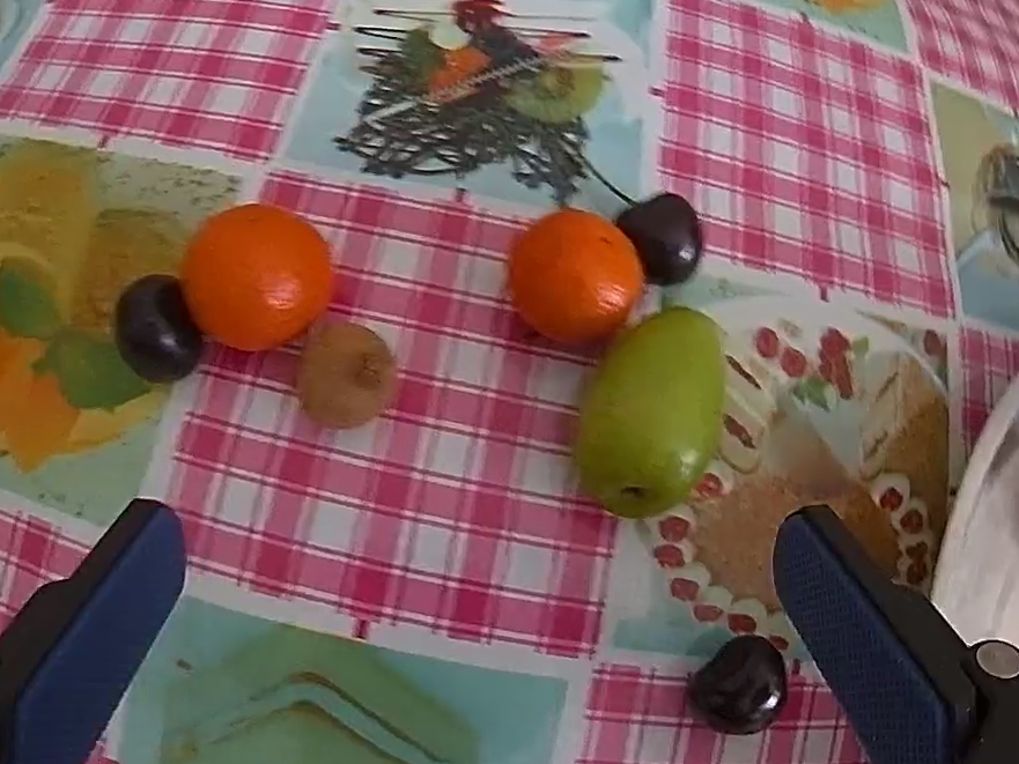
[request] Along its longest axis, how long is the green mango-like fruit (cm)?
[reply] I'd put the green mango-like fruit at 5.4 centimeters.
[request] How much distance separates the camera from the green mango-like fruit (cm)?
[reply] 16.0 centimeters, roughly.
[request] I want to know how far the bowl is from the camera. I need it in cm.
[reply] It's 18.6 centimeters away.
